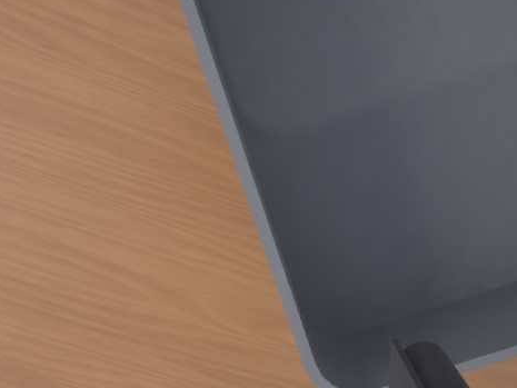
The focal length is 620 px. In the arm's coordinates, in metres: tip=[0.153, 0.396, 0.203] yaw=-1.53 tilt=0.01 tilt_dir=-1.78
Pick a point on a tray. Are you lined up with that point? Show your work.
Tray: at (416, 163)
Where the gripper would land: (212, 210)
Gap right in the image ≈ 0.085 m
Gap up in the image ≈ 0.020 m
Image right, in the arm's axes = (cos(yaw), sin(yaw)) = (cos(-1.53), sin(-1.53)) = (0.041, -0.999)
Image up, in the arm's axes = (-sin(yaw), cos(yaw)) = (0.999, 0.041)
Move = gap right × image right + gap up × image up = 0.085 × (0.041, -0.999) + 0.020 × (0.999, 0.041) = (0.023, -0.084) m
New position = tip + move = (0.153, 0.396) + (0.023, -0.084) = (0.176, 0.312) m
Distance to move = √(0.023² + (-0.084)²) = 0.087 m
Lined up (within 0.02 m)? 0.087 ≥ 0.02, so no
